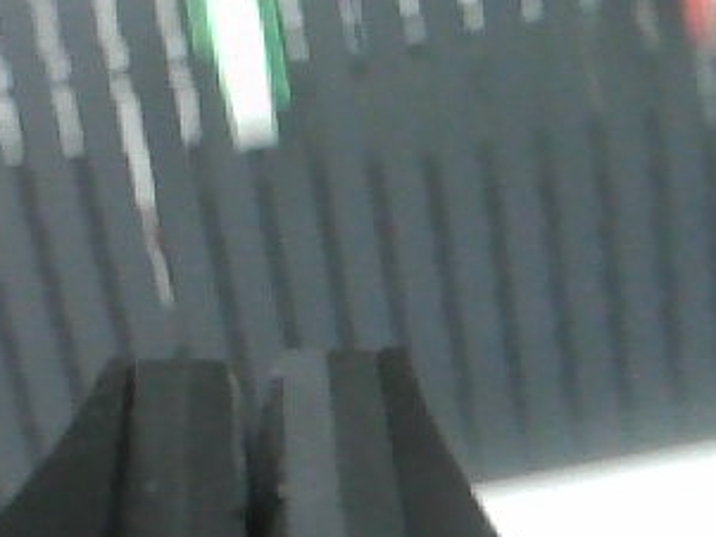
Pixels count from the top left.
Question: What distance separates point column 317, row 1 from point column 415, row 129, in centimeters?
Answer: ~4.6 centimetres

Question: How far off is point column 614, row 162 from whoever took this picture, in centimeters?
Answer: Somewhere near 34.3 centimetres.

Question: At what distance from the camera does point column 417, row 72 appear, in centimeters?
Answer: Looks like 32.3 centimetres.

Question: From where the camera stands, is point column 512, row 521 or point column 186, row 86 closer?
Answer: That would be point column 186, row 86.

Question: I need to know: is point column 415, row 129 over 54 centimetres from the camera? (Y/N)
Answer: N

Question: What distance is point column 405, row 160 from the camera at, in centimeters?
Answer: About 33.2 centimetres.

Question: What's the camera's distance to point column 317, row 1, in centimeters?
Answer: About 31.1 centimetres from the camera.

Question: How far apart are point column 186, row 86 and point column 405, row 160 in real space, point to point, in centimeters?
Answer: Approximately 6.5 centimetres.

